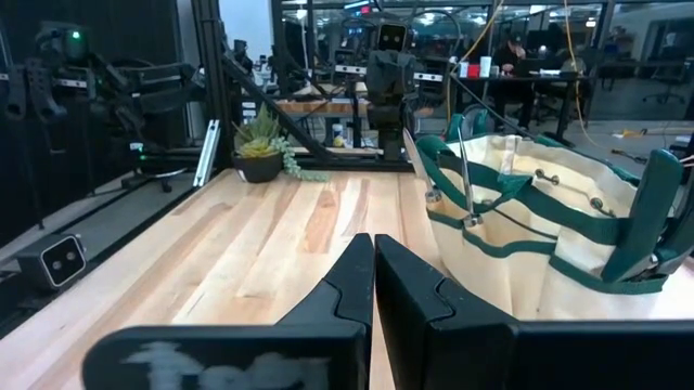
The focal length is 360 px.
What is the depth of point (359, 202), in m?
0.599
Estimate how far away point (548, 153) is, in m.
0.351
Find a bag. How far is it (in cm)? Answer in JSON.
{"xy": [555, 259], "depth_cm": 25.0}
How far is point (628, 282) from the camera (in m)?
0.232
